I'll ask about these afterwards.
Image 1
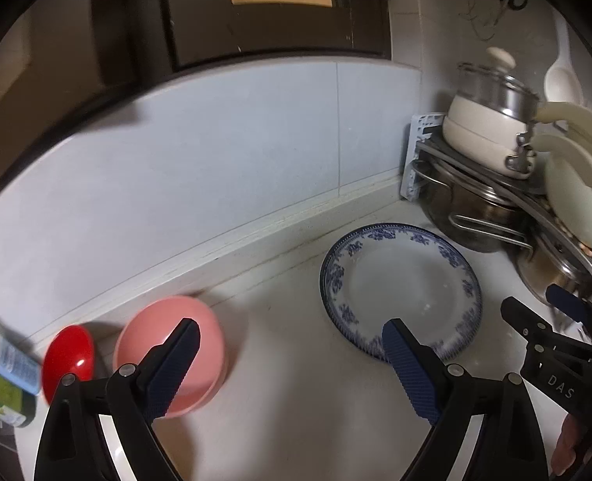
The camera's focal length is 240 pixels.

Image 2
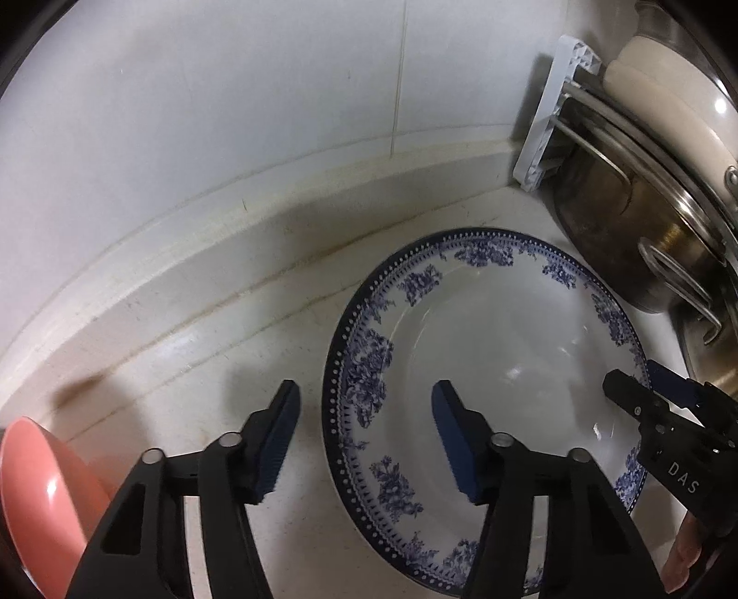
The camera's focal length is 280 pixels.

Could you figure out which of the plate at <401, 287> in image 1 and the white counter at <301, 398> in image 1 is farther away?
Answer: the plate
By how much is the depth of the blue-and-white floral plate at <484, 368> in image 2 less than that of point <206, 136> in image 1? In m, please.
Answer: 0.067 metres
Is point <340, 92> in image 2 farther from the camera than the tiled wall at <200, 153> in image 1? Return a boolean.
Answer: false
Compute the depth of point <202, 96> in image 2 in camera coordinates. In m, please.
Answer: 0.072 metres
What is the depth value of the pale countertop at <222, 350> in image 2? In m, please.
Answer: 0.135 metres
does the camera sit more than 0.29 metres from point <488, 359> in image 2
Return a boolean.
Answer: false
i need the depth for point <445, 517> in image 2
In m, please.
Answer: 0.097 metres
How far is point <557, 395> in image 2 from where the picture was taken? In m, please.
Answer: 0.127 metres
